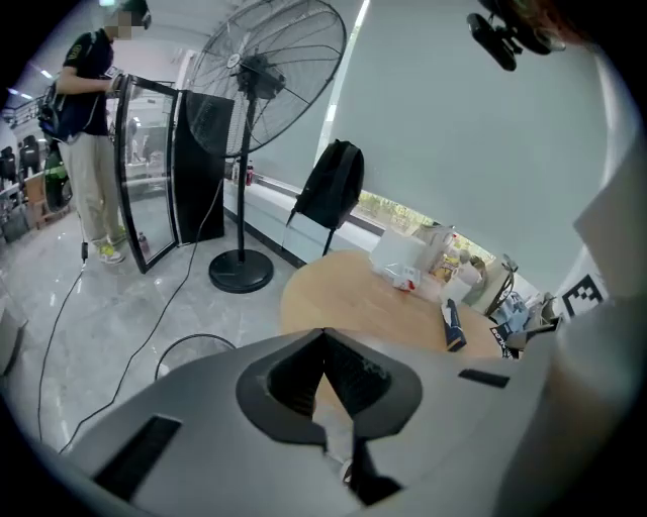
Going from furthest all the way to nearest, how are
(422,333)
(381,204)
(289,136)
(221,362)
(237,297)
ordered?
(289,136), (381,204), (237,297), (422,333), (221,362)

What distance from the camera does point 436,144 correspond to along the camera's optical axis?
1.833 feet

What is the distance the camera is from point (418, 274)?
369mm

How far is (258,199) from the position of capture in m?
1.10

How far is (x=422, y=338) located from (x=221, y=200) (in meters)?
1.38

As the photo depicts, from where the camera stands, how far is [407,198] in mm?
740

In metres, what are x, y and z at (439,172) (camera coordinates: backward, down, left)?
(-0.601, -0.422, -0.587)

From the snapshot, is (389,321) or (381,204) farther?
(381,204)

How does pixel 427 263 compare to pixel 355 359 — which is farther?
pixel 427 263

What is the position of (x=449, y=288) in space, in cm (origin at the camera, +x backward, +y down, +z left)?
(-37.6, 9.6, -38.0)

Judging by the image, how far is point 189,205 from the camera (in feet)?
2.77

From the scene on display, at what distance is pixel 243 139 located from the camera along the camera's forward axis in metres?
0.55

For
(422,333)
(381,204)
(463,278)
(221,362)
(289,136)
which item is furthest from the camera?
(289,136)

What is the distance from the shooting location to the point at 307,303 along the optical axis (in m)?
0.29

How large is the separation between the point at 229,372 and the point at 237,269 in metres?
0.96

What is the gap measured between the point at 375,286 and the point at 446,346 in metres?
0.23

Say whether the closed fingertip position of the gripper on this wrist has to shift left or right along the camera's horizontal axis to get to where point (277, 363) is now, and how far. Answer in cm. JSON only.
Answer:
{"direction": "left", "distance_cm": 2.9}

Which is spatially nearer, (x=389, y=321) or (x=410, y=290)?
(x=389, y=321)

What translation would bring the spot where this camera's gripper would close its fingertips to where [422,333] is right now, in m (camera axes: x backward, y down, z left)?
(-0.170, 0.117, -0.211)

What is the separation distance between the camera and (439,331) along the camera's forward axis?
0.29 m

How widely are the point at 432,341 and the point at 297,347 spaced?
1.110 ft

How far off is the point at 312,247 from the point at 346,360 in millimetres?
869

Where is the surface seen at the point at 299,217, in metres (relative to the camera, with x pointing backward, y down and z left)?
(-0.917, -0.237, 0.136)

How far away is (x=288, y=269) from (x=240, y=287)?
0.37m

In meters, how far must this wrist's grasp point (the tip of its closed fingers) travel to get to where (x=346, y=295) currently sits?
0.23

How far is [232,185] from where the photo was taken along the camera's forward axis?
127.6 cm

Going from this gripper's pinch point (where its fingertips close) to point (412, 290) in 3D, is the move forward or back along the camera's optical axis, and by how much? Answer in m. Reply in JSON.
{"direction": "forward", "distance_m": 0.265}
